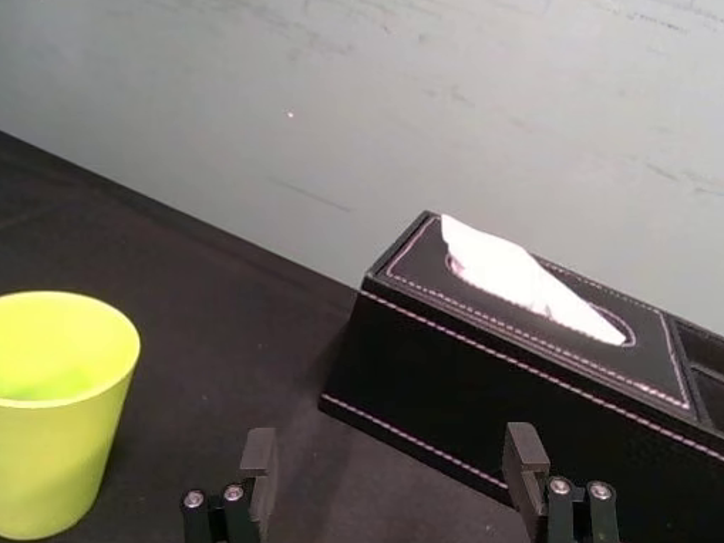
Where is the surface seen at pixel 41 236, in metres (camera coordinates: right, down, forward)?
(-0.229, -0.025, 0.396)

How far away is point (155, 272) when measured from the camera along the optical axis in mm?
400

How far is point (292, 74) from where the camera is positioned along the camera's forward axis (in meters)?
0.686

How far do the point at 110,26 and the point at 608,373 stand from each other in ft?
2.505

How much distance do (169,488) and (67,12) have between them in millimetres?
754

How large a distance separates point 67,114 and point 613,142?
0.750 m

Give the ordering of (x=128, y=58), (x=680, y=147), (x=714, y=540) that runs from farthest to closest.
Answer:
(x=128, y=58), (x=680, y=147), (x=714, y=540)

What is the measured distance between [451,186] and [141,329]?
42.8 centimetres

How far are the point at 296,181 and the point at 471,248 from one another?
1.483ft

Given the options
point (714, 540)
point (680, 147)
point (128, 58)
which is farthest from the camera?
point (128, 58)

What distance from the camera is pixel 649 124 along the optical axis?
0.575 metres

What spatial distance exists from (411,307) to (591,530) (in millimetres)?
152

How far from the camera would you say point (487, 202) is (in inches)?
26.05

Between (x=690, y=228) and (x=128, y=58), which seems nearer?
(x=690, y=228)

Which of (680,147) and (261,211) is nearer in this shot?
(680,147)

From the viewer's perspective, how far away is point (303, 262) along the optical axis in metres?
0.781

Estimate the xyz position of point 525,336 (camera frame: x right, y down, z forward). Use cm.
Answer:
(8.2, 3.2, 28.1)

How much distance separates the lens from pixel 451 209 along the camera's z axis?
680mm

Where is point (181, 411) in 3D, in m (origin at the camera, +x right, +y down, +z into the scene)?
(-0.097, 0.075, 0.298)

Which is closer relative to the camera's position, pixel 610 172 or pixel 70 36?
pixel 610 172

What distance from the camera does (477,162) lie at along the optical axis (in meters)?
0.648

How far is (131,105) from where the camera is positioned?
78.2 centimetres

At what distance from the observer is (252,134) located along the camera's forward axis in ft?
2.407
